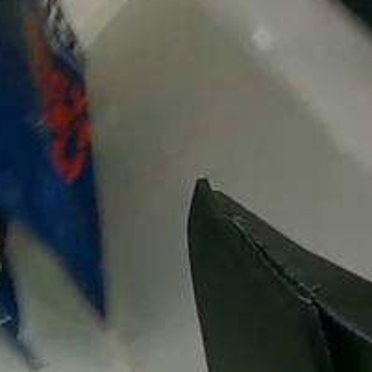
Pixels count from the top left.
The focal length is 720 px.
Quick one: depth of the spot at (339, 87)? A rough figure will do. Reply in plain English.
About 14 centimetres.
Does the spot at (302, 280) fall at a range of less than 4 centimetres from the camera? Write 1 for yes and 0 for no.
0
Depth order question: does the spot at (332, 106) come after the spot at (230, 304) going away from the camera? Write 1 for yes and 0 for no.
1
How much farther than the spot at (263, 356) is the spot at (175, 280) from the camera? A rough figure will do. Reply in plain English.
Roughly 15 centimetres farther from the camera.
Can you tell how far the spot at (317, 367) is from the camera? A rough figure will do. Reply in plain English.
About 7 centimetres from the camera.
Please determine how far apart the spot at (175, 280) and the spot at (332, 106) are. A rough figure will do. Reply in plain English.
I get 12 centimetres.
